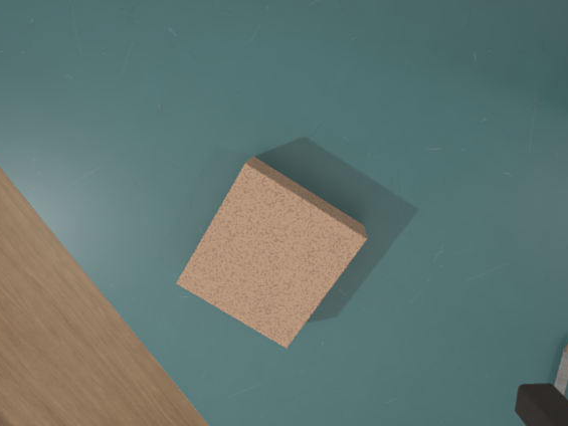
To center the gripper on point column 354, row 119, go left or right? right
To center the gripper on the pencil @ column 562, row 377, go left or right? right
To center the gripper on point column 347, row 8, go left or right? right
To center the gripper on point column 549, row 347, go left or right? right
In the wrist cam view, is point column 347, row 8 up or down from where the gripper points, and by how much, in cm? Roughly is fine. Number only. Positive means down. -13
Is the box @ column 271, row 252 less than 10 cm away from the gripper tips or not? No
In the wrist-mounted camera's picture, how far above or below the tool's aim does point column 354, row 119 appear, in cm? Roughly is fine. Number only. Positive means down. -5
